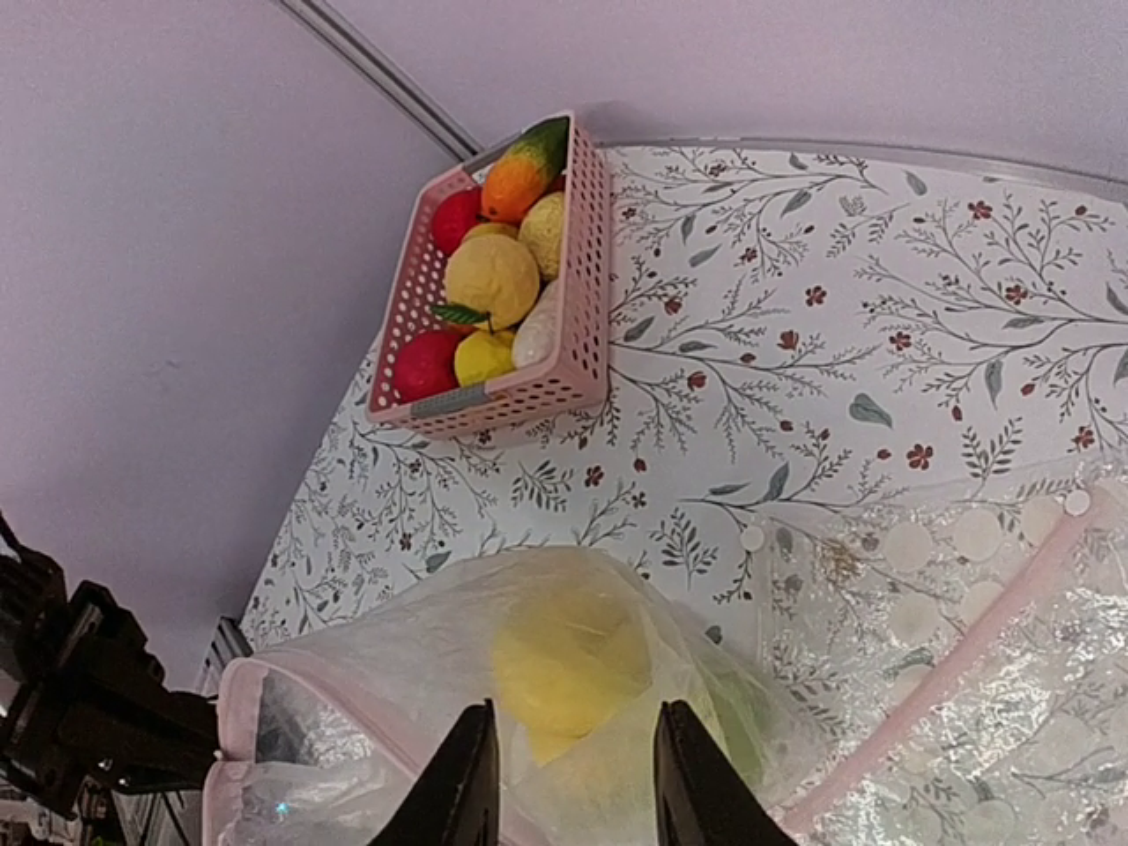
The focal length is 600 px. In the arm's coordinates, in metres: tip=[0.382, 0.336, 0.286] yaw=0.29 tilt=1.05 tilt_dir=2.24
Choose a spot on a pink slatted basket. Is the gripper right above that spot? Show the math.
Pink slatted basket: pixel (584, 267)
Spot straight below the gripper: (838, 696)
Error right in the picture ≈ -0.126 m
Error up in the picture ≈ 0.336 m
Picture right, in the arm's axes = (cos(yaw), sin(yaw)) = (cos(0.29), sin(0.29)) = (0.958, 0.286)
Picture up, in the arm's axes = (-sin(yaw), cos(yaw)) = (-0.286, 0.958)
Move = error right * picture right + error up * picture up = -0.126 * (0.958, 0.286) + 0.336 * (-0.286, 0.958) = (-0.217, 0.286) m
Goal = tip + move = (0.382, 0.336) + (-0.217, 0.286) = (0.165, 0.622) m
Length of the move = sqrt((-0.217)^2 + 0.286^2) = 0.359 m
Lined up (within 0.02 m)? 0.359 >= 0.02, so no
